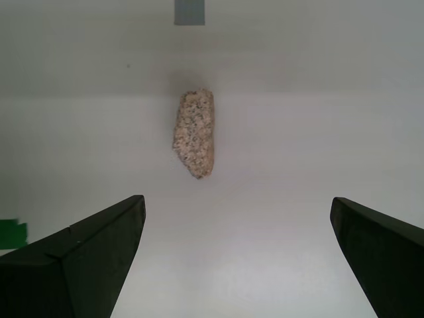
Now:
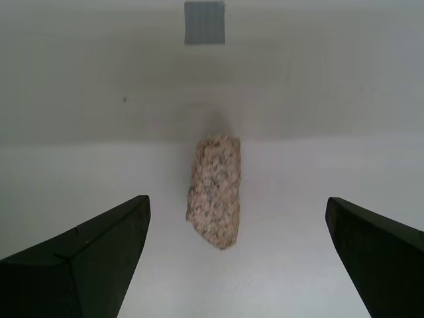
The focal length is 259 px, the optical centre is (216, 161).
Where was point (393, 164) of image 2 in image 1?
[335, 123]
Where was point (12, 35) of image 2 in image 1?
[54, 17]
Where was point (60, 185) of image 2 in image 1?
[86, 130]
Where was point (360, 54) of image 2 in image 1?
[312, 39]
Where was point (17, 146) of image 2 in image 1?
[55, 100]
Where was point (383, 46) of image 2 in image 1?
[329, 34]
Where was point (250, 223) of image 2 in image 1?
[227, 164]
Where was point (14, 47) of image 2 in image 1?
[55, 26]
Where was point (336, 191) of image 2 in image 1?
[293, 142]
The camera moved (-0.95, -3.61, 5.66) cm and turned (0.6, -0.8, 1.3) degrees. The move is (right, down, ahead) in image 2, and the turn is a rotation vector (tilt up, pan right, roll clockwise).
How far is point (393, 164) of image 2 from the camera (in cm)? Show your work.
Same point in image 1: (335, 123)
Lens distortion: small
With the camera's turn undone = (335, 123) rotated by (-0.6, 0.8, -1.3) degrees = (338, 123)
Shift in x = 338 − 393 = -55 px
Pixels from centre = 338 − 216 = 122 px
Depth = (focal length × move right − pixels from centre × move ahead) / shift = (259 × (-0.95) − 122 × 5.66) / (-55) = (-246.05 − 690.52) / (-55) = -936.57 / (-55) = 17.0 cm
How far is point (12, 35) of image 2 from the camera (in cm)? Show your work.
Same point in image 1: (54, 17)
Lens distortion: small
With the camera's turn undone = (54, 17) rotated by (-0.6, 0.8, -1.3) degrees = (57, 25)
Shift in x = 57 − 12 = 45 px
Pixels from centre = 57 − 216 = -159 px
Depth = (focal length × move right − pixels from centre × move ahead) / shift = (259 × (-0.95) − (-159) × 5.66) / 45 = (-246.05 − (-899.94)) / 45 = 653.89 / 45 = 14.5 cm
